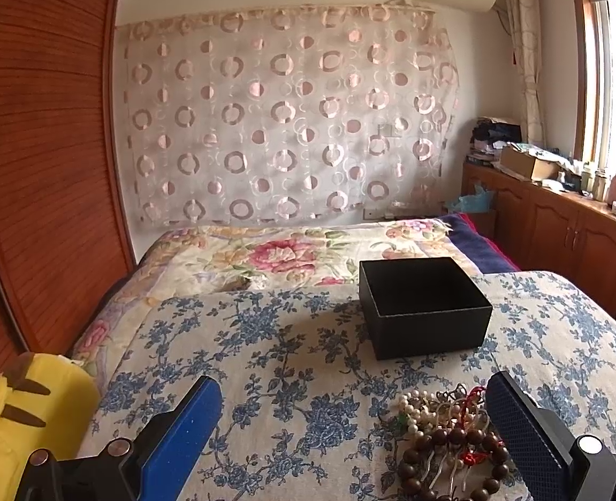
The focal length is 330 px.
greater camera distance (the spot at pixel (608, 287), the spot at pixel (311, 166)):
The spot at pixel (311, 166).
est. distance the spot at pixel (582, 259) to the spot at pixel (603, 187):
0.48 m.
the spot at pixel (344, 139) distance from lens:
2.10 m.
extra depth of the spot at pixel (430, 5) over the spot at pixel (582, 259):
0.59 m.
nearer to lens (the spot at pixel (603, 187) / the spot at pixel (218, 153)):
The spot at pixel (603, 187).
